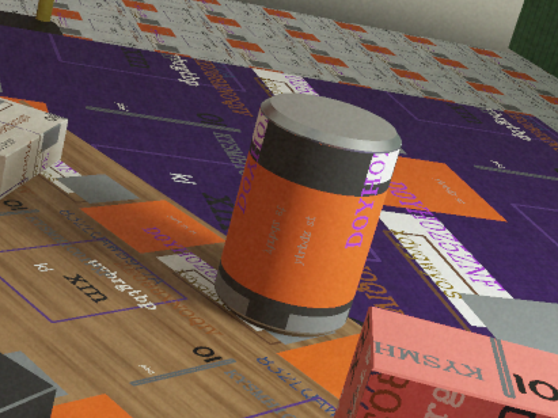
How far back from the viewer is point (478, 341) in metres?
0.41

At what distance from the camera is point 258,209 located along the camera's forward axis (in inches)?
22.91

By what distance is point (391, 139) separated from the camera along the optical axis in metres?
0.58

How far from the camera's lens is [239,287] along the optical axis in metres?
0.60

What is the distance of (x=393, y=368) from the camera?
0.37m

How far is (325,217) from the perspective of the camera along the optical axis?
572 mm

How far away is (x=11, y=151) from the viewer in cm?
66.1

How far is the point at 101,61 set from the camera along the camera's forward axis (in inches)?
38.98

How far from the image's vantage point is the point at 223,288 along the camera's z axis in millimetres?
607
